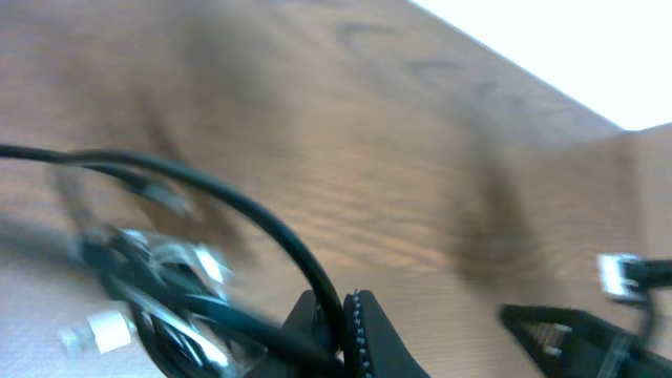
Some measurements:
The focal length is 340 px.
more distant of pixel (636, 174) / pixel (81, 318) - Pixel (636, 174).
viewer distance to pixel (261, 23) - 12.8 inches.
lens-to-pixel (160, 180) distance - 10.2 inches.
